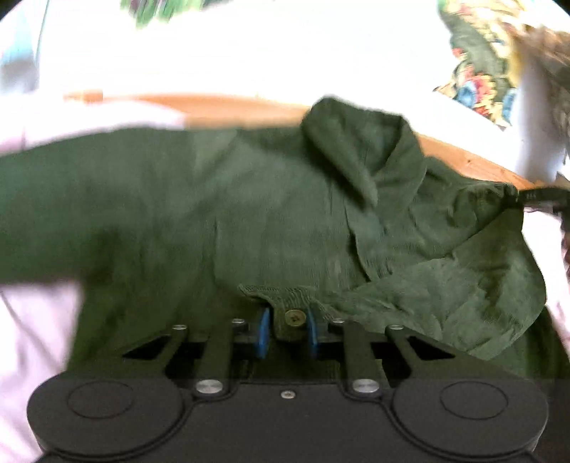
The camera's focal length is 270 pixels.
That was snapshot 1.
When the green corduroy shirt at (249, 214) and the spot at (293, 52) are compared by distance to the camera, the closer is the green corduroy shirt at (249, 214).
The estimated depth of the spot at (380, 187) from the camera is 343 mm.
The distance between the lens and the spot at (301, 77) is 387 mm.
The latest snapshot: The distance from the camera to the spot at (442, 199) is 357 mm.
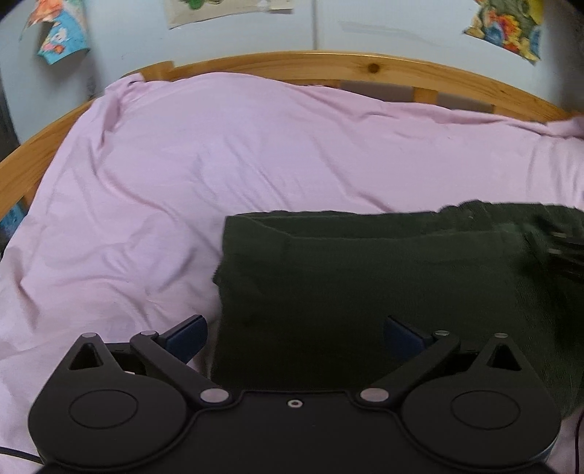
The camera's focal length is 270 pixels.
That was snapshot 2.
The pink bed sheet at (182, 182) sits 254 mm from the camera.
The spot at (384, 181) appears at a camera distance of 360 mm.
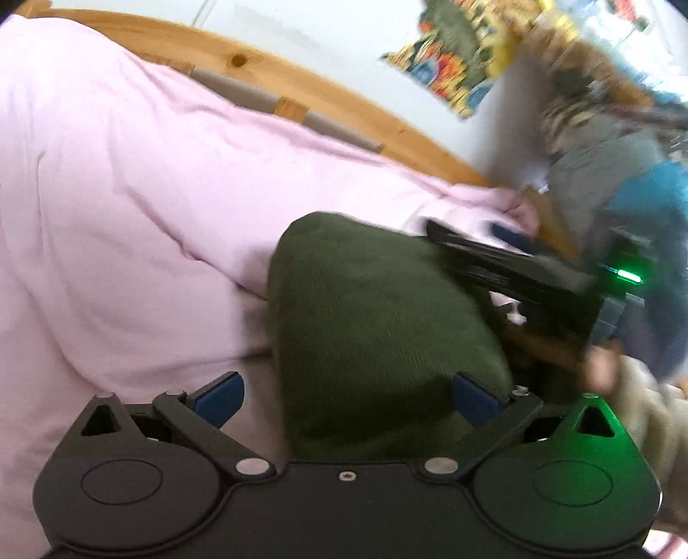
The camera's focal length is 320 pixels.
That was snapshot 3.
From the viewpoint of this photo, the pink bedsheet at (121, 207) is 221 mm away.
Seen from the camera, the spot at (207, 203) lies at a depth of 290 mm.
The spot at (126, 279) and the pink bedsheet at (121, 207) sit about 74 mm from each other.
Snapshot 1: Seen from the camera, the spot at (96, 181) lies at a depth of 165 mm.
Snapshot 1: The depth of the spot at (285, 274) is 238 mm.
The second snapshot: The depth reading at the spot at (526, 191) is 338 mm.
